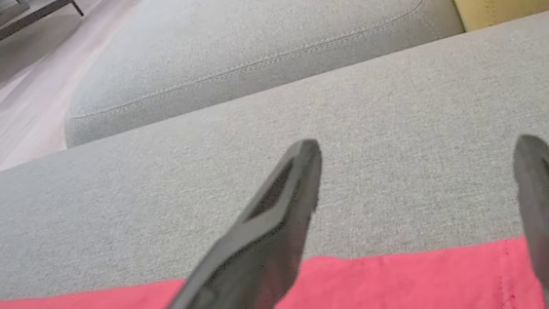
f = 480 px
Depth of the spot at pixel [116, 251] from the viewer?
Around 36.3 cm.
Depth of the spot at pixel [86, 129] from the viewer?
Around 72.1 cm.
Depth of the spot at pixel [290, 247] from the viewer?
Around 9.0 cm.
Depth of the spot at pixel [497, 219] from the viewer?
Around 23.8 cm.
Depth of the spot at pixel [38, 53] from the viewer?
Around 239.6 cm.
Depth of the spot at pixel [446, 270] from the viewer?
Around 22.1 cm.
